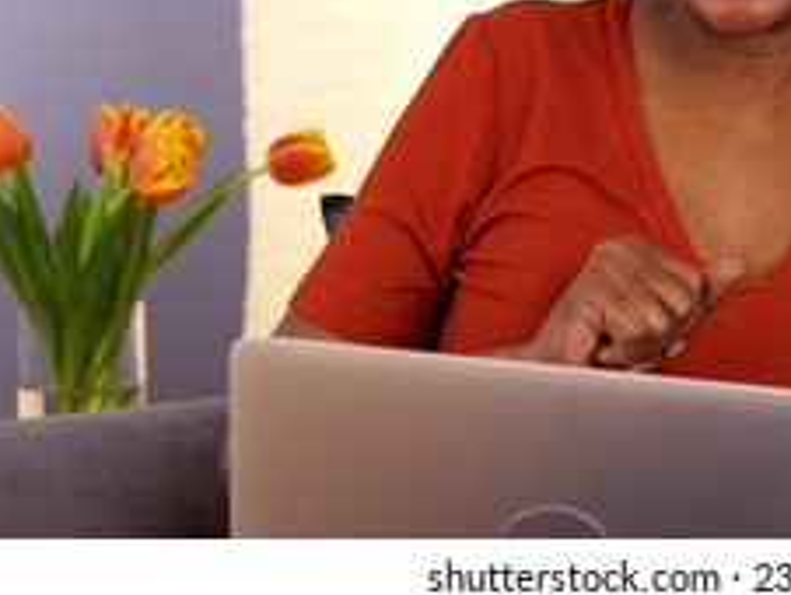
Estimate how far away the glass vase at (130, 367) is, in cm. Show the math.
Endpoints: (16, 360), (149, 360)
Real span: about 13.4 cm
Apparent span = 149 - 16 = 133 px
Focal length: about 2610 px
Distance from the camera = focal length * real span / apparent span = 2610 * 13.4 / 133 = 263.0 cm
